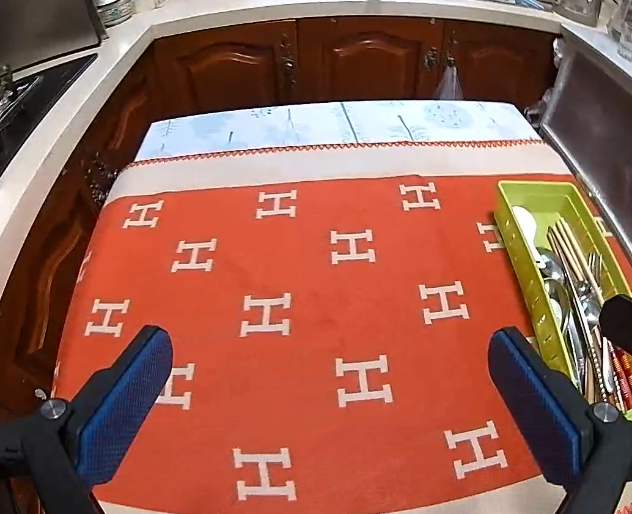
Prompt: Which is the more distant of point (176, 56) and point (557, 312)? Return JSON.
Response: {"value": "point (176, 56)"}

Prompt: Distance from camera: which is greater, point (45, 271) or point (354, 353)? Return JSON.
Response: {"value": "point (45, 271)"}

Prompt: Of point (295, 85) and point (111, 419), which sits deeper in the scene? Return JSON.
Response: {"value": "point (295, 85)"}

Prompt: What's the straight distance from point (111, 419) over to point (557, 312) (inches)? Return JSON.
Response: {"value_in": 15.3}

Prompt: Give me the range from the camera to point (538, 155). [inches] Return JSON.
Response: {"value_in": 19.5}

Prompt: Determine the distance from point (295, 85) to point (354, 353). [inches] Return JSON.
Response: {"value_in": 29.4}

